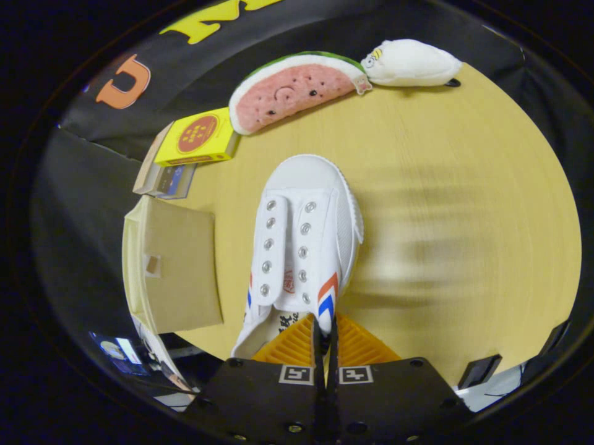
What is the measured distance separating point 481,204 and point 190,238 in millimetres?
464

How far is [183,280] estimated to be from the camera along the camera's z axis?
299 mm

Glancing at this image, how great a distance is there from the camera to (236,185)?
395 mm

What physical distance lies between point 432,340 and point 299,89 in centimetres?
47.4

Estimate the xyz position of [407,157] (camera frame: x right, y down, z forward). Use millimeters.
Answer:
(149, -106, 233)

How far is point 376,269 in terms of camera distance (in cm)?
21.7

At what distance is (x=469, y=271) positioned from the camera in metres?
0.157

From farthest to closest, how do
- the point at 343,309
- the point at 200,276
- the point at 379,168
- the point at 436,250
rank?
the point at 200,276
the point at 379,168
the point at 343,309
the point at 436,250

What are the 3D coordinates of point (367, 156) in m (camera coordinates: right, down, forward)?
(0.100, -0.114, 0.266)

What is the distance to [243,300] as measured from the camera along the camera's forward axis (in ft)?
1.032

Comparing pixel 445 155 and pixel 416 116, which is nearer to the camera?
pixel 445 155

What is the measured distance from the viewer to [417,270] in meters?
0.193

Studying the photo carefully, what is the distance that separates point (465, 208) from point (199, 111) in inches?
32.43

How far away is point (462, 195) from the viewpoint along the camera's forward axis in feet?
0.600

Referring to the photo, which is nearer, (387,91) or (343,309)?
(343,309)

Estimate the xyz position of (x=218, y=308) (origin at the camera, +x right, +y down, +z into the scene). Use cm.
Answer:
(-16.5, 19.1, 33.9)

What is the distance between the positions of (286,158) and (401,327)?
1.146ft

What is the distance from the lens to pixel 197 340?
1.231ft

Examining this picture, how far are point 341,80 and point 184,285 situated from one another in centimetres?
48.7

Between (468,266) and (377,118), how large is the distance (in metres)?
0.290

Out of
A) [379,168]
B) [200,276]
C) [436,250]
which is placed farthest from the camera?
[200,276]

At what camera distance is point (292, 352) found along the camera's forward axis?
8.3cm

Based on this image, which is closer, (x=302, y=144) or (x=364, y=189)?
(x=364, y=189)
